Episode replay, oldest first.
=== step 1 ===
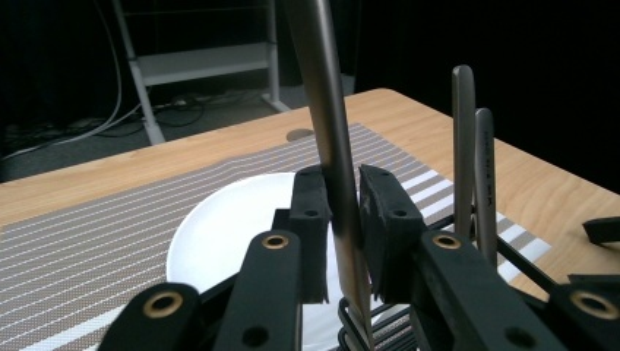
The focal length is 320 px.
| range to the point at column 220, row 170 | 0.4 meters |
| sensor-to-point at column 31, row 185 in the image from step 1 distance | 0.4 meters |
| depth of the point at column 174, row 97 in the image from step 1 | 2.0 meters |
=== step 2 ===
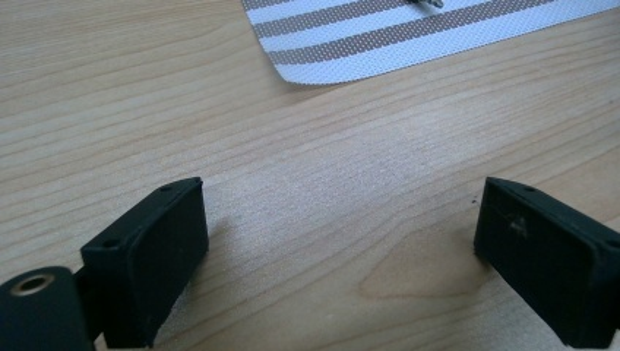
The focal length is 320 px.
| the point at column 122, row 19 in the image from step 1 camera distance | 1.4 meters |
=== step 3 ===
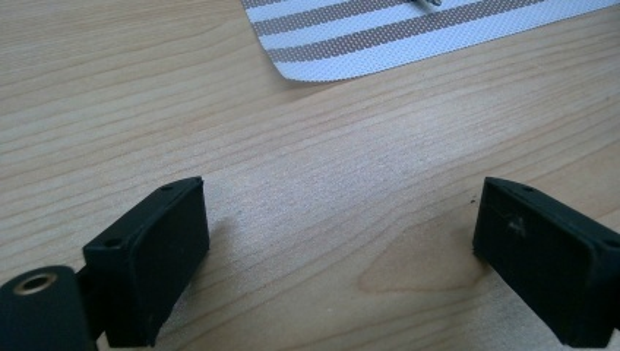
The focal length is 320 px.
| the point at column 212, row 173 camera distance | 0.1 meters |
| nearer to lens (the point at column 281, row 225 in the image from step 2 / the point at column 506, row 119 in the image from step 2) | the point at column 281, row 225 in the image from step 2 |
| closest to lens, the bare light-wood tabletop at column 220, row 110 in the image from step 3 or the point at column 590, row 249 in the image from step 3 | the point at column 590, row 249 in the image from step 3 |
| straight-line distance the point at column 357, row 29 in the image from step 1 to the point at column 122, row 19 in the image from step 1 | 1.0 meters |
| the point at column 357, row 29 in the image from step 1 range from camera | 1.4 meters |
